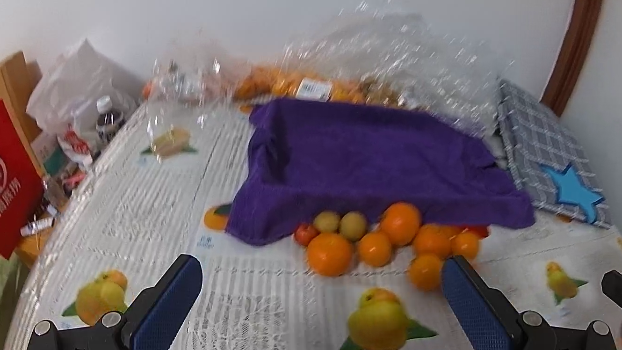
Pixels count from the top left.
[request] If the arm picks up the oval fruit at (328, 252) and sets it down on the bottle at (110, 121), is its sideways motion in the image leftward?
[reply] yes
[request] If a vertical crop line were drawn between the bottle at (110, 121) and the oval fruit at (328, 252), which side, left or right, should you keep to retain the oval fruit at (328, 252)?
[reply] right
